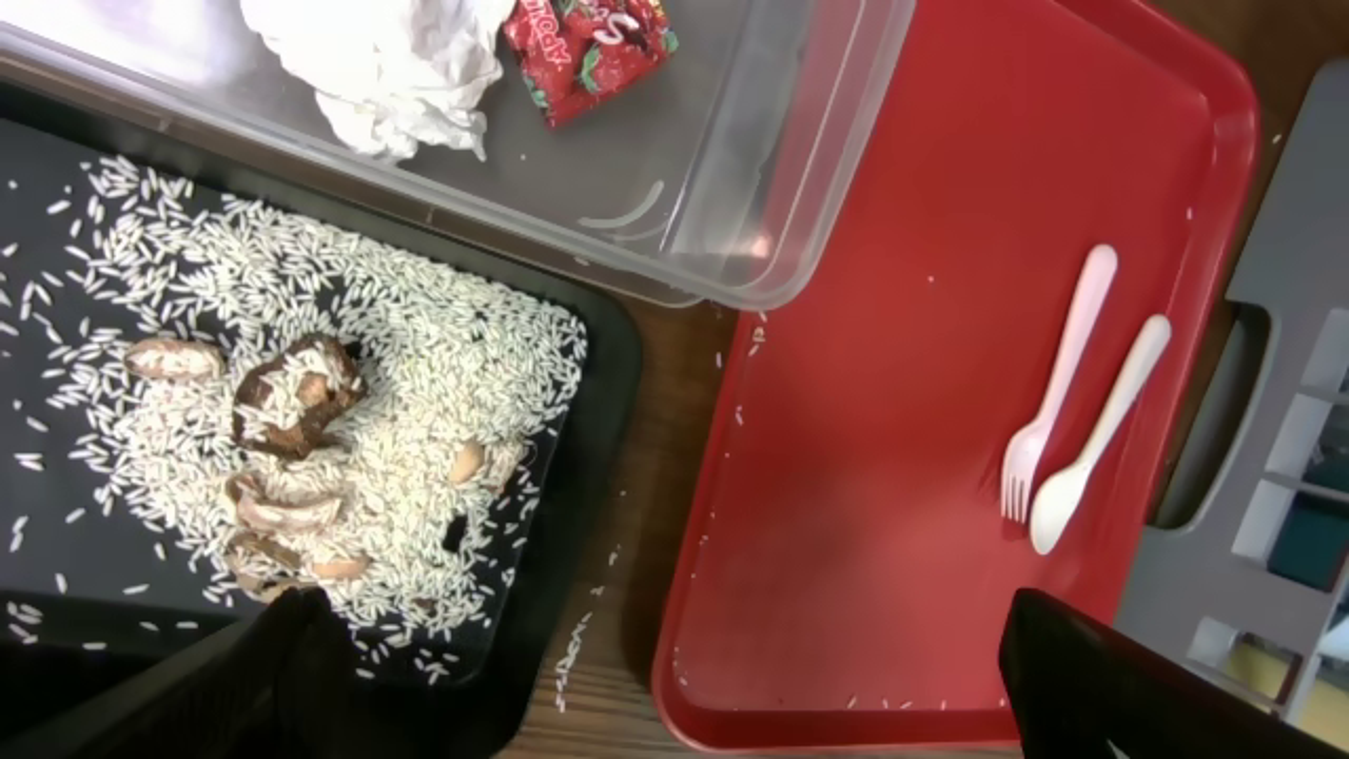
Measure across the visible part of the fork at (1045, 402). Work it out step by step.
Actual size ≈ 15.9 cm
Opposite edges: (1004, 518), (1102, 246)
Size in the image = √((1102 - 1004)² + (518 - 246)²) = 289 px
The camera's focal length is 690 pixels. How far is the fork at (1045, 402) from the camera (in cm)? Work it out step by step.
Depth = focal length · actual size / size in the image = 690 · 15.9 / 289 = 38.0 cm
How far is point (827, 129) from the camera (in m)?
0.20
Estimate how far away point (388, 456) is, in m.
0.26
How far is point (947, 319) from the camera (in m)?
0.35
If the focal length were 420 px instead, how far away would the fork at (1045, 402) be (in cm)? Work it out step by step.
Depth = focal length · actual size / size in the image = 420 · 15.9 / 289 = 23.1 cm
